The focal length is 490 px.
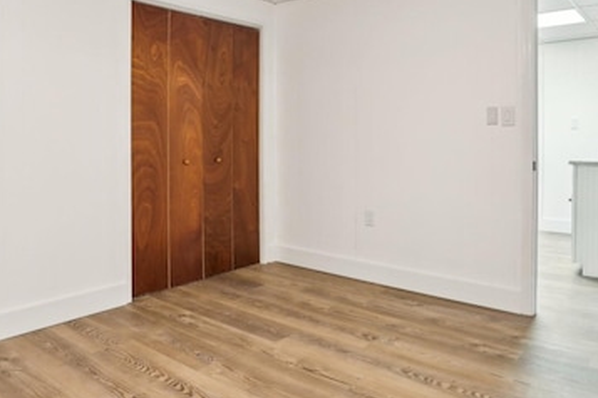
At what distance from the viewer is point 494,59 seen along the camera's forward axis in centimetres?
310

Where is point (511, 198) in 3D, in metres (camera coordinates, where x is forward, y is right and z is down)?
(3.15, 1.41, -0.01)

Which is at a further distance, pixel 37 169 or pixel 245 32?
pixel 245 32

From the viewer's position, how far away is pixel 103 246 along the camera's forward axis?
3.34 m

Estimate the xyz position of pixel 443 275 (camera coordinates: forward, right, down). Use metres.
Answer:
(3.50, 1.04, 0.53)

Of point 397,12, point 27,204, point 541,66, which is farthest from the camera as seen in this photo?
point 541,66

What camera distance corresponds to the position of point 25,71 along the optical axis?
9.40 feet

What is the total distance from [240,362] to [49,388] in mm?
848

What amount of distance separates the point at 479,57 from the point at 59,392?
3.04 m

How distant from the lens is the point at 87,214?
10.6 ft

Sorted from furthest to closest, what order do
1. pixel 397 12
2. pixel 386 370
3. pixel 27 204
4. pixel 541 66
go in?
pixel 541 66 → pixel 397 12 → pixel 27 204 → pixel 386 370

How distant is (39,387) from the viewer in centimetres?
237

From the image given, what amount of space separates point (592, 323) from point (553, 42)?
3995mm

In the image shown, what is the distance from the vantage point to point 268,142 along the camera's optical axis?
4.42 metres

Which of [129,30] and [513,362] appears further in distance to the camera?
[129,30]

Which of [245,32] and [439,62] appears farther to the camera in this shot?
[245,32]

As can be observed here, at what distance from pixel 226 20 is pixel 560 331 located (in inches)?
130

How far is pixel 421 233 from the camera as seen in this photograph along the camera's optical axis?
3610mm

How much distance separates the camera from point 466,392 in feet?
7.21

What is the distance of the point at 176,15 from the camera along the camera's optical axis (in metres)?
3.60

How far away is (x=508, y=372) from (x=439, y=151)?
1604 millimetres

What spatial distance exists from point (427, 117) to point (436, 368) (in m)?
1.79

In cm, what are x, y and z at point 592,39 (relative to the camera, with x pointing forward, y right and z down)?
(534, 346, -189)
